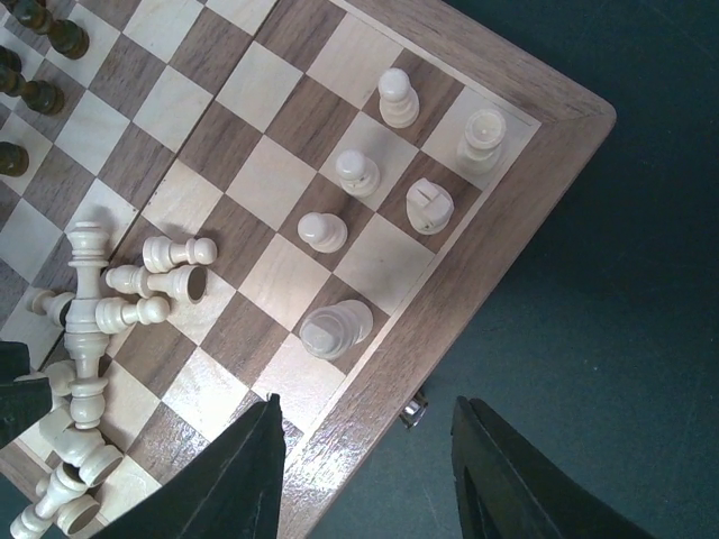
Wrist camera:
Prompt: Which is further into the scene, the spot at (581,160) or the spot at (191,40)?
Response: the spot at (191,40)

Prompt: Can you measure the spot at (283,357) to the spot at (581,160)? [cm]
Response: My estimate is 14.1 centimeters.

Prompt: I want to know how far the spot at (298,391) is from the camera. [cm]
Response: That's 18.4 centimeters.

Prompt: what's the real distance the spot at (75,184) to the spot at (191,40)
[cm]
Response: I get 8.6 centimeters.

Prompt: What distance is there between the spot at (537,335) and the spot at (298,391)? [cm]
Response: My estimate is 10.5 centimeters.

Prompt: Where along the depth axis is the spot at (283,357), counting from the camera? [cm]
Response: Close to 18.5 centimeters.

